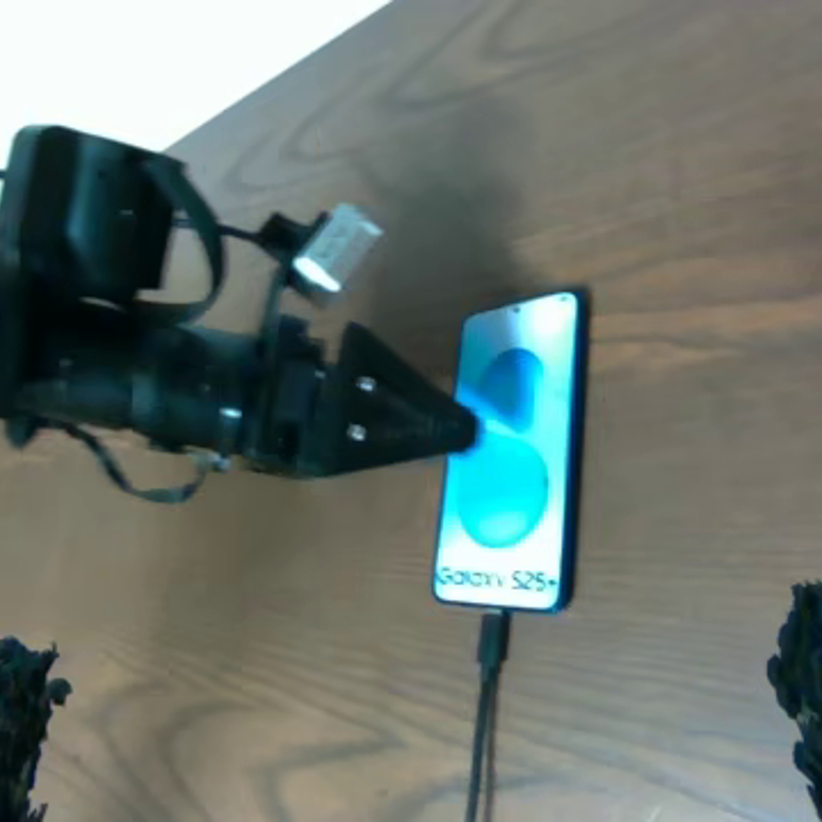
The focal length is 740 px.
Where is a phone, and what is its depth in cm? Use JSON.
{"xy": [512, 480], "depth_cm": 35.9}
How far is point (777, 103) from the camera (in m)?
0.332
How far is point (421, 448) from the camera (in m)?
0.329
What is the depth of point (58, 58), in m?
0.696
